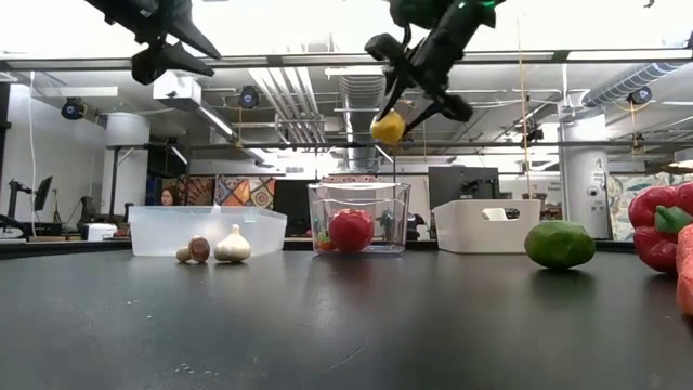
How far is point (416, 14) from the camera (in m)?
0.53
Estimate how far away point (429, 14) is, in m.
0.52
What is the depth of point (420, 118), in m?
0.53
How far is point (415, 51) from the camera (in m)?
0.54
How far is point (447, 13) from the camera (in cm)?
49.9
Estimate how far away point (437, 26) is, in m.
0.51
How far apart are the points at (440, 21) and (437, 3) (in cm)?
3.3
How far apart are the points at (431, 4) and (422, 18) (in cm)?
2.2
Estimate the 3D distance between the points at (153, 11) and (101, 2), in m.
0.06
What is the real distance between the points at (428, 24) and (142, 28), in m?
0.41
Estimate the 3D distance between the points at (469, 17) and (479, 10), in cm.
1.7
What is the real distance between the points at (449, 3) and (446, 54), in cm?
7.5
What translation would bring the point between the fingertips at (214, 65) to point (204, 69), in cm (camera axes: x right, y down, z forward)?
-1.7, 0.6, 0.1
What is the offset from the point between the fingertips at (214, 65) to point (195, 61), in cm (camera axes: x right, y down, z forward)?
-3.0, -0.7, 0.3
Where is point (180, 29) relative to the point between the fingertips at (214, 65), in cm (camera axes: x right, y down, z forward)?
-2.6, -2.8, -5.4
